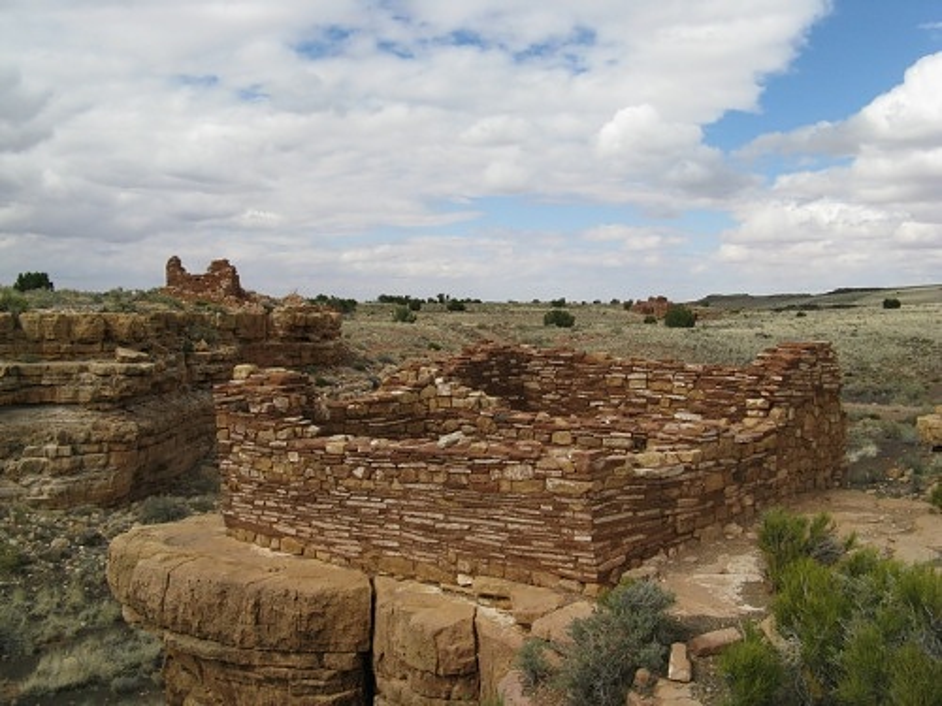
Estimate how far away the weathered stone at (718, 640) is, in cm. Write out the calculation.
Edge pixels: (689, 650), (741, 633)
Real size ≈ 31.7 cm
Size in pixels = sqrt((741 - 689)^2 + (650 - 633)^2) = 55 px
Focal length ≈ 840 px
Distance = focal length * real size / size in pixels = 840 * 31.7 / 55 = 484.1 cm
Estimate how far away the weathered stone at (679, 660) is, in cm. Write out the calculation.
Edge pixels: (681, 642), (679, 682)
Real size ≈ 22.5 cm
Size in pixels = sqrt((681 - 679)^2 + (682 - 642)^2) = 40 px
Distance = focal length * real size / size in pixels = 840 * 22.5 / 40 = 472.5 cm
